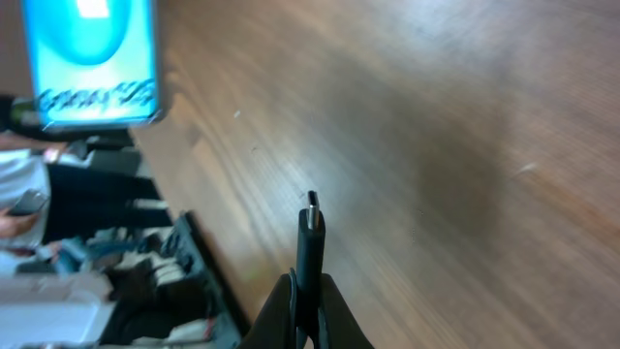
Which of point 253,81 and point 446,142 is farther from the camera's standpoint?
point 253,81

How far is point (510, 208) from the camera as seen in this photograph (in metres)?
0.231

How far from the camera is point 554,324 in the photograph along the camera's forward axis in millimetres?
212

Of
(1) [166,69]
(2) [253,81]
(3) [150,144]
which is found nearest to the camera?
(2) [253,81]

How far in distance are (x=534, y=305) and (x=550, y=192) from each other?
0.266ft

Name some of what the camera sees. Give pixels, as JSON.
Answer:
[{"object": "phone", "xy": [92, 62]}]

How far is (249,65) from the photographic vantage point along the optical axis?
441mm

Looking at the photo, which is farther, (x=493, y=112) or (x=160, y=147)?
(x=160, y=147)

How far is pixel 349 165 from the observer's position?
326mm

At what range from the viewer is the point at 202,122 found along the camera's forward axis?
51.8cm

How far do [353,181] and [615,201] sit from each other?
194mm

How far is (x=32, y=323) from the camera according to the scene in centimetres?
29.0

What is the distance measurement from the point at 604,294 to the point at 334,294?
222mm

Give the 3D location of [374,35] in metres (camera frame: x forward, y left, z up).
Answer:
(0.310, -0.067, 0.137)

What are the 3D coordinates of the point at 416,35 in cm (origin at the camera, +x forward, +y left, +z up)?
(28.2, -9.9, 12.5)

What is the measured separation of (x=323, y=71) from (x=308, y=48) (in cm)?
3.9

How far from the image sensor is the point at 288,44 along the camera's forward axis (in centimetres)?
39.0

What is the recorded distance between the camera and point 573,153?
208 millimetres
